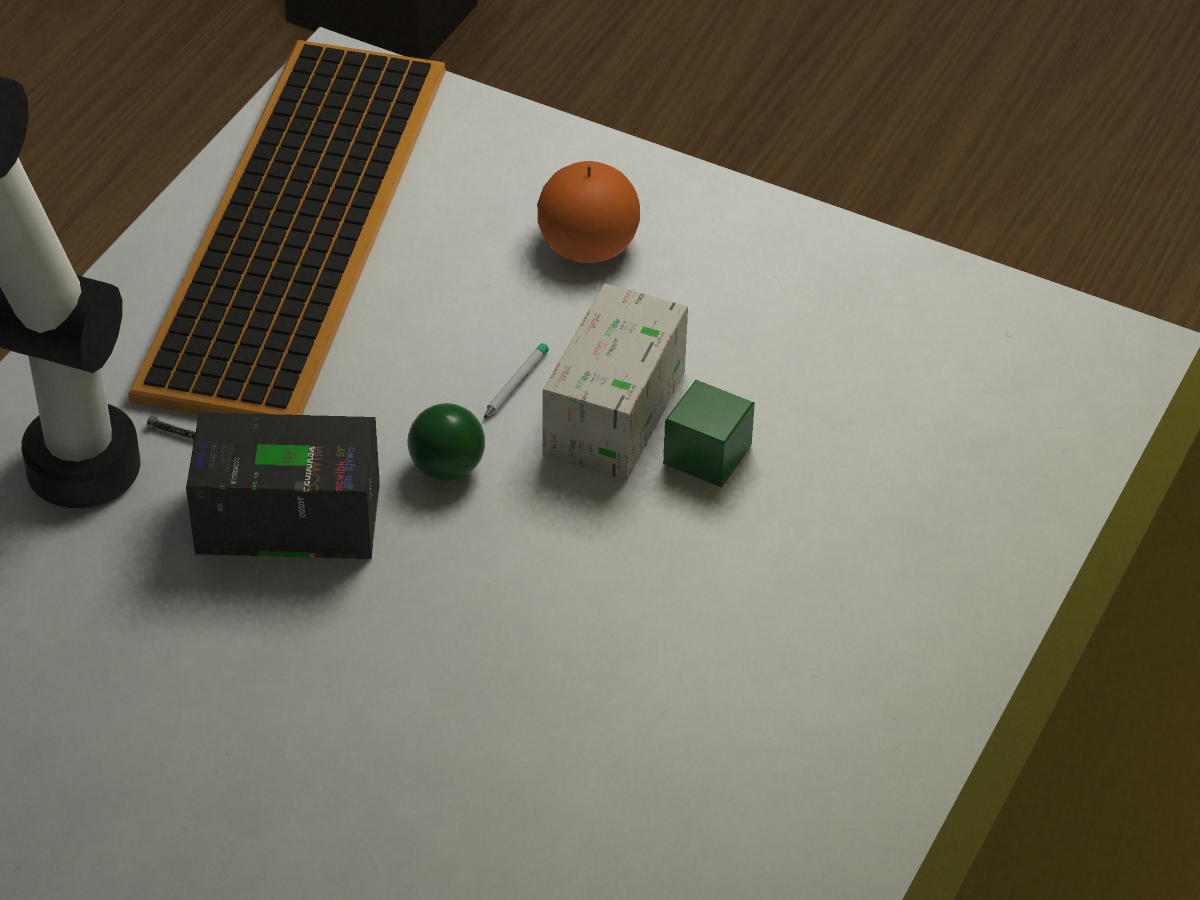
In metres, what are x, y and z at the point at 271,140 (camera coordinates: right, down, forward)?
(-0.269, -0.253, 2.314)

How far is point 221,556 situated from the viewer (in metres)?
2.03

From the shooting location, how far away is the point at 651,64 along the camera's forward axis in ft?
12.46

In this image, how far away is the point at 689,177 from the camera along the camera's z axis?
2.31 metres

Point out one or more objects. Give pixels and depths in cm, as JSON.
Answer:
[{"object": "block", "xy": [708, 433], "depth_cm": 204.8}, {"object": "bolt", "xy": [169, 427], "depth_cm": 210.4}]

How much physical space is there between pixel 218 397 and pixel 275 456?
13.9 centimetres

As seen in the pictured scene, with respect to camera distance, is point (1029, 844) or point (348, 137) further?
point (348, 137)

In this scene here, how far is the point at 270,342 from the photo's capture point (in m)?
2.15

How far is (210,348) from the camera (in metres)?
2.15

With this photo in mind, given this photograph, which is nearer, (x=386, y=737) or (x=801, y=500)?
(x=386, y=737)

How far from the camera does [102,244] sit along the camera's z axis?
353.9 cm

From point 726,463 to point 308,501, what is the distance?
30.9cm

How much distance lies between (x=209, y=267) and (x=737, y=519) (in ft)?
1.56

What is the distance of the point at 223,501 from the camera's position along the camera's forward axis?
1.98 meters

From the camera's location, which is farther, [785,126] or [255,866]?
[785,126]

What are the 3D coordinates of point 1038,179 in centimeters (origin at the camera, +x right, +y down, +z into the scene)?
(56.5, -34.9, 364.7)

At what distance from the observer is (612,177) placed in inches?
86.78

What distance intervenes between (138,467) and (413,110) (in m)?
0.44
